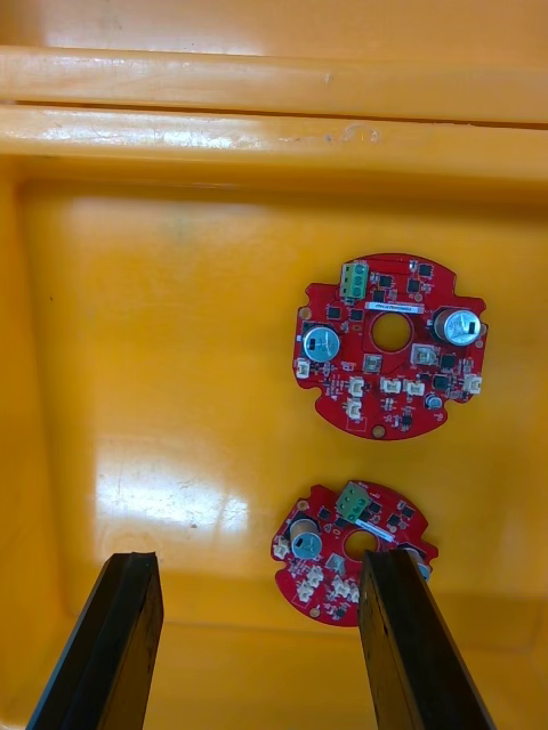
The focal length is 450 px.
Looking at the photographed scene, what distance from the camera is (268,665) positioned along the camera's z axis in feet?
0.894

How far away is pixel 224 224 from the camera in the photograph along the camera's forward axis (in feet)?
0.701

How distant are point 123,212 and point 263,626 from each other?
0.262 meters

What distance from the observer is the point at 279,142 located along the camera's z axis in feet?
0.469

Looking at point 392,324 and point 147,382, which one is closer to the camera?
point 392,324

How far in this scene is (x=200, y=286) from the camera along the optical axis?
0.731 feet

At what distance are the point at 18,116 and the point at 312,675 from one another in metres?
0.318

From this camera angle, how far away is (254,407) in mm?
240

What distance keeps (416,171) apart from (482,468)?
0.565ft

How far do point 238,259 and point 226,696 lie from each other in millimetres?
248

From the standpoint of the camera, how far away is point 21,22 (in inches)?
7.60

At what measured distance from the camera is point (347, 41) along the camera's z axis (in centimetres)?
18.9

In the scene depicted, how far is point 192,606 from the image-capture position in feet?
0.932

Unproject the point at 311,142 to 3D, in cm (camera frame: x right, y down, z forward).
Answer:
(1.5, -6.8, 14.2)

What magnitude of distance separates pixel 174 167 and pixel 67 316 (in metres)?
0.113

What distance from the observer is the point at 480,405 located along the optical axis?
23.3cm

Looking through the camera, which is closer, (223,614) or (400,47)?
(400,47)

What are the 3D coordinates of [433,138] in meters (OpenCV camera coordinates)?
(0.053, -0.068, 0.140)

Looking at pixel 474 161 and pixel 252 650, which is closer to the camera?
pixel 474 161

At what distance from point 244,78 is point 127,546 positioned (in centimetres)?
25.6

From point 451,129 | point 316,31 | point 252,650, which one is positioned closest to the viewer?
point 451,129

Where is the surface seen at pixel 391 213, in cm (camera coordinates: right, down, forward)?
(5.9, -6.5, 20.8)

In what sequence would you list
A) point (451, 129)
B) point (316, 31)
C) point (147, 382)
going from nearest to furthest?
point (451, 129) < point (316, 31) < point (147, 382)
